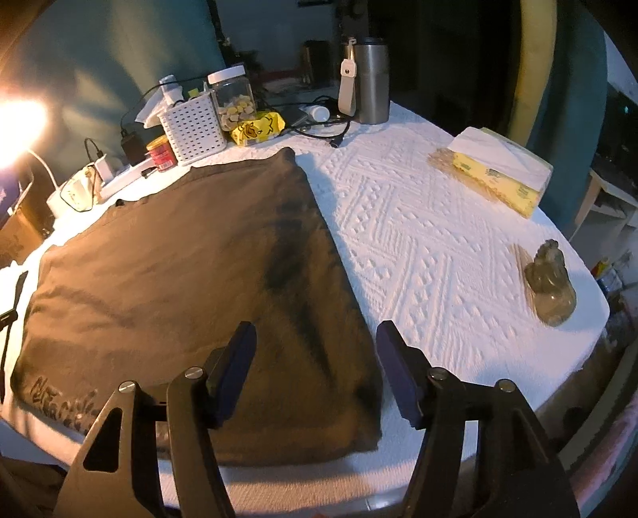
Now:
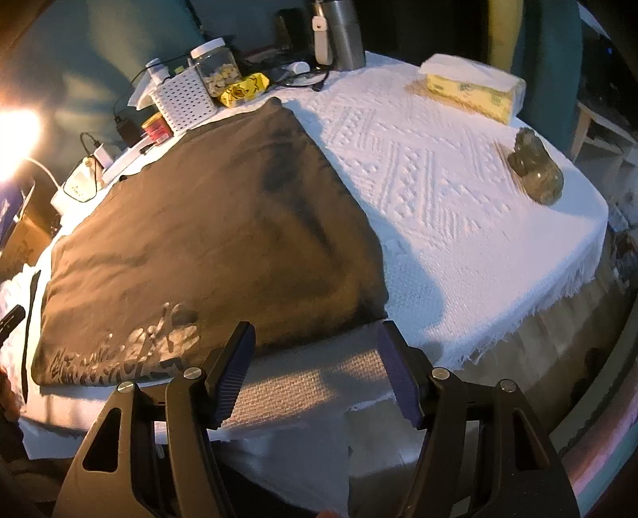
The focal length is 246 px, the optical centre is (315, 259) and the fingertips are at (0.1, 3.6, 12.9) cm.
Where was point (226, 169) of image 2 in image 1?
[225, 240]
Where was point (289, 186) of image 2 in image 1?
[293, 286]
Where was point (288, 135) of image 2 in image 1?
[297, 210]
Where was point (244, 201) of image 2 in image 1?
[241, 299]
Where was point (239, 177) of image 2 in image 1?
[238, 260]
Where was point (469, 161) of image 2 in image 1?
[486, 272]
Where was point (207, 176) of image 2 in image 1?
[204, 242]
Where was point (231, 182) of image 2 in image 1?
[229, 264]
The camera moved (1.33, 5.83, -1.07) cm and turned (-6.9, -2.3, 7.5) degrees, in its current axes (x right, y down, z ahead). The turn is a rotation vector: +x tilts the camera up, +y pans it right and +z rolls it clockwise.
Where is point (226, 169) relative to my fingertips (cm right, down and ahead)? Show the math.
In image 1: (225, 240)
Lens distortion: too large to triangulate
Depth ≈ 22.5 cm
Right of the camera ≈ -9.0 cm
Down from the camera ≈ -9.1 cm
Offset = (right, down, depth) - fingertips = (-9.0, -9.1, 22.5) - (0.1, 3.6, 12.9) = (-9.1, -12.7, 9.6) cm
Between the fingers? no
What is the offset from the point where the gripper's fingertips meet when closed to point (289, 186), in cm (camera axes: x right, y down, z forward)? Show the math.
In image 1: (293, 286)
Lens distortion: small
With the camera's turn undone = (293, 286) rotated by (6.9, 2.3, -7.5) degrees = (305, 258)
Disparity in y = 258 - 186 = 72 px
Pixels from centre = 258 - 259 = -1 px
Depth = (focal length · move down - pixels from centre · move ahead) / disparity = (246 · 5.83 - (-1) · (-1.07)) / 72 = (1434.18 - 1.07) / 72 = 1433.11 / 72 = 19.9 cm
Right of the camera ≈ -2.2 cm
Down from the camera ≈ -6.2 cm
Offset = (right, down, depth) - fingertips = (-2.2, -6.2, 19.9) - (0.1, 3.6, 12.9) = (-2.3, -9.8, 7.0) cm
Between the fingers? no
